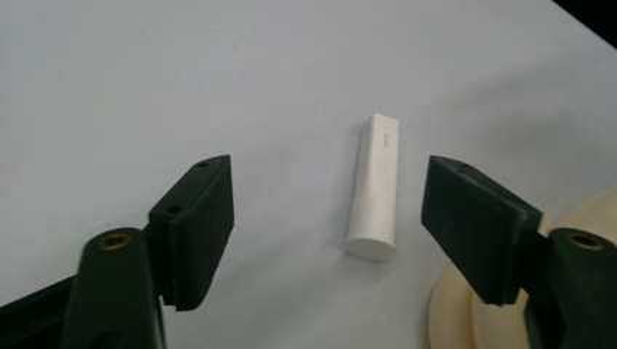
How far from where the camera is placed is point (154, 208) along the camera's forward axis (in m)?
0.071

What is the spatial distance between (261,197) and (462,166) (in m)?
0.111

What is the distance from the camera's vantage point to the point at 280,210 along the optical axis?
176 millimetres

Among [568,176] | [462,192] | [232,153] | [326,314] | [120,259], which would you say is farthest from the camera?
[568,176]

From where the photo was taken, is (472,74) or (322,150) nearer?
(322,150)

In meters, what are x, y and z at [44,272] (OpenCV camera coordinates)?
(-0.114, 0.042, 0.136)

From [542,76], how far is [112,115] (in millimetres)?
370

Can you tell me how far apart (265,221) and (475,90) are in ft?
0.716

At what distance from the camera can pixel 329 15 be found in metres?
0.274

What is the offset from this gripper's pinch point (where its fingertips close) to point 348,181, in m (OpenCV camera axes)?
(0.015, -0.004, 0.083)

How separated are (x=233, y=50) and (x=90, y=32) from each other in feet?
0.300

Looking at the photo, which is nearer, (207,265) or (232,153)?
(207,265)

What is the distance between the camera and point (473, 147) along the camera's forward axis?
23.7 centimetres

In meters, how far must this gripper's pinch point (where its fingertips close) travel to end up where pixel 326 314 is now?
0.074

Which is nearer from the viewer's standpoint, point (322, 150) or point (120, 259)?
point (120, 259)

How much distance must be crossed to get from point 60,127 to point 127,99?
0.122ft

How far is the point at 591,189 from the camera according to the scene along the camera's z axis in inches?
9.65

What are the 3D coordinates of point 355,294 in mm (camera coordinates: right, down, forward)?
(24, 62, 163)

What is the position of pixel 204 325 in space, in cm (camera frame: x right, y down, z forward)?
(-4.7, 6.7, 14.0)

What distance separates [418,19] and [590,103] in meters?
0.185

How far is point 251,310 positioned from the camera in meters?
0.148

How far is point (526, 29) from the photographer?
347 millimetres

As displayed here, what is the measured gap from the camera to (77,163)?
162mm

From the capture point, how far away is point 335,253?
171 mm

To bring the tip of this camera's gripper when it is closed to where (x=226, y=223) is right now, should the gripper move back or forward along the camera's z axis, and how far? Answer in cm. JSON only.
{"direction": "back", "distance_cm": 1.9}

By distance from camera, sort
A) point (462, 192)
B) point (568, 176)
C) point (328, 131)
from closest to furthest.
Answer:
point (462, 192)
point (328, 131)
point (568, 176)

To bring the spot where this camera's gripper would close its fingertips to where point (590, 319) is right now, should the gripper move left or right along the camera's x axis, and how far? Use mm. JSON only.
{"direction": "right", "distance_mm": 36}
